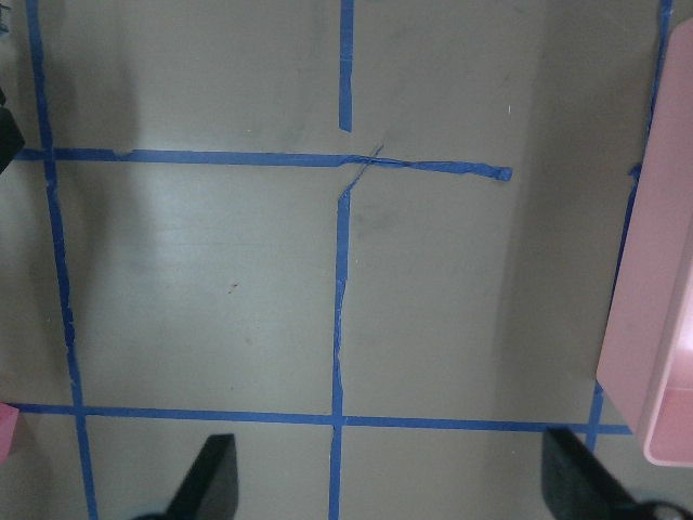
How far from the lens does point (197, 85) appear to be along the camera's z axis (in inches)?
15.52

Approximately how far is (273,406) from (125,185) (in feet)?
0.765

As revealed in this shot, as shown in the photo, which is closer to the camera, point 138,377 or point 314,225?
point 314,225

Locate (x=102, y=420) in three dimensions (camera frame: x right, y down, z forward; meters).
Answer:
(-0.231, 0.149, 0.471)

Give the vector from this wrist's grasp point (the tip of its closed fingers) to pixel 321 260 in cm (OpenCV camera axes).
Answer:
(-3.5, -5.9, 26.7)

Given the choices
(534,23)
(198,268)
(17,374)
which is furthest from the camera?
(17,374)

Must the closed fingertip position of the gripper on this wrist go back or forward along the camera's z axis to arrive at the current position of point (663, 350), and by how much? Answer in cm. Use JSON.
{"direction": "forward", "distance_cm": 18.2}

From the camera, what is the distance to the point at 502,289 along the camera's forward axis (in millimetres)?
431

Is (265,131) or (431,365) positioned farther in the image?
(431,365)

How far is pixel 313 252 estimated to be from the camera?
0.426 m

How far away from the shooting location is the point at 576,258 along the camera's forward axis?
1.386ft

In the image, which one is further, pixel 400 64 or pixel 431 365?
pixel 431 365

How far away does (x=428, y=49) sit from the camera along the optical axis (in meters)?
0.384

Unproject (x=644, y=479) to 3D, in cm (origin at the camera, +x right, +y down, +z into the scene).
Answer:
(28.2, 20.6, 47.4)

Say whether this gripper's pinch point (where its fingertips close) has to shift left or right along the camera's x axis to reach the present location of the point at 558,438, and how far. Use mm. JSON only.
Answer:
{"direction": "right", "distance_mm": 45}

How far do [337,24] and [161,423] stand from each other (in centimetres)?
38.1

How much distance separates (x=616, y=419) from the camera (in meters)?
0.459

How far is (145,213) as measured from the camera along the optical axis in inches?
16.58

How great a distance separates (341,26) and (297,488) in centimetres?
41.2

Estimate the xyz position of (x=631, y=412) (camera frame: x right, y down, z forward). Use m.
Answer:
(0.213, 0.113, 0.375)

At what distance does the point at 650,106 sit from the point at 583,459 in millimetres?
363

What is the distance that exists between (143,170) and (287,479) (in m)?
0.312

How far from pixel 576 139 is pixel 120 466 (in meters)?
0.504

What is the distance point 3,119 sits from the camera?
0.350m

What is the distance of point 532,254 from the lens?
422 millimetres

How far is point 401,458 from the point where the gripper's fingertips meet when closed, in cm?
34.1

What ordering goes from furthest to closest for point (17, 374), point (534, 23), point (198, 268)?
point (17, 374) > point (198, 268) > point (534, 23)
